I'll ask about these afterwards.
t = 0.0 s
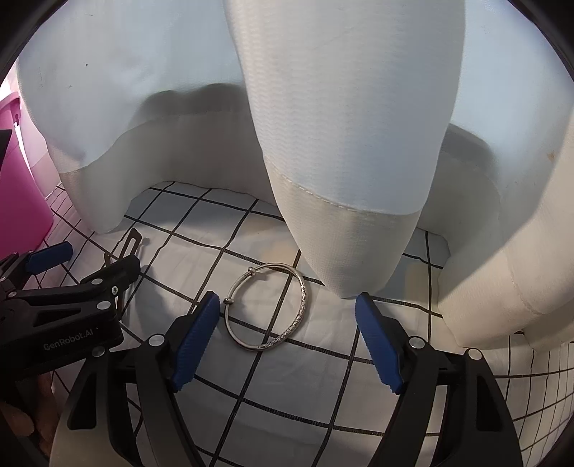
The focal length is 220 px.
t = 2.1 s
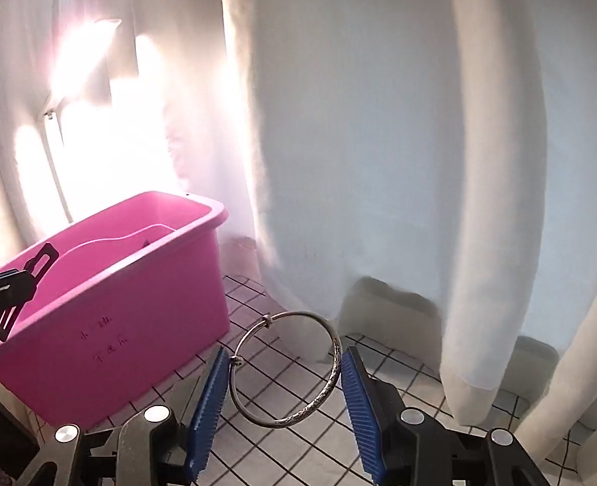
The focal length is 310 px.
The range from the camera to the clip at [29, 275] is 13.1 cm.
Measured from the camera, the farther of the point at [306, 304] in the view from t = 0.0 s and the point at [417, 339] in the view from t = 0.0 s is the point at [306, 304] in the view from t = 0.0 s.
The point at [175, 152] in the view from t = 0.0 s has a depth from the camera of 15.2 cm.
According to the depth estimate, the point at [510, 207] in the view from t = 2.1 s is 16.7 cm from the camera.
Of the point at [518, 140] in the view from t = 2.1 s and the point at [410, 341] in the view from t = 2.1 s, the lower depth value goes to the point at [518, 140] in the view from t = 2.1 s.
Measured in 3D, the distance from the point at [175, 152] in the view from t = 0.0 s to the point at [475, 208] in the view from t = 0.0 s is 22.6 cm.
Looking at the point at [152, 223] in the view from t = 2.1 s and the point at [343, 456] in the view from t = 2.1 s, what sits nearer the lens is the point at [343, 456] in the view from t = 2.1 s.
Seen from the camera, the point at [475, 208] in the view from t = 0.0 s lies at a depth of 10.5 cm.
